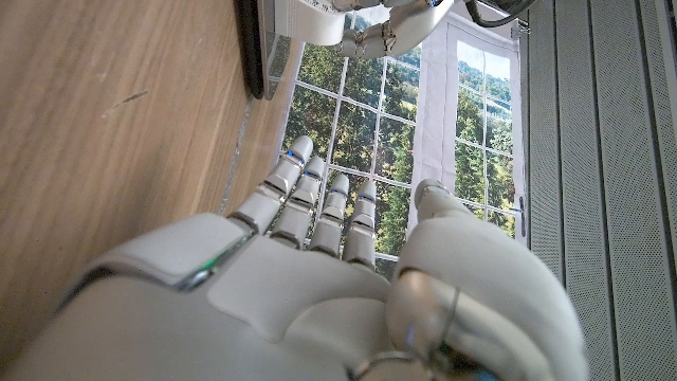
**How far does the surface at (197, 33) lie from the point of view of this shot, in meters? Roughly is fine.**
0.20 m.

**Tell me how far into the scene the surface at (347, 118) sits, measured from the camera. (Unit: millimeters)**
696 mm.

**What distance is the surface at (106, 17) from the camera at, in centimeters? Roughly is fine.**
12 cm.

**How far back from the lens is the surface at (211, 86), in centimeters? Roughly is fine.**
24 cm.

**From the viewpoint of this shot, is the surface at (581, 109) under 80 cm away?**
No.

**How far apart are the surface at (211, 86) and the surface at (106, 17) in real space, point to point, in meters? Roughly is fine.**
0.12 m.

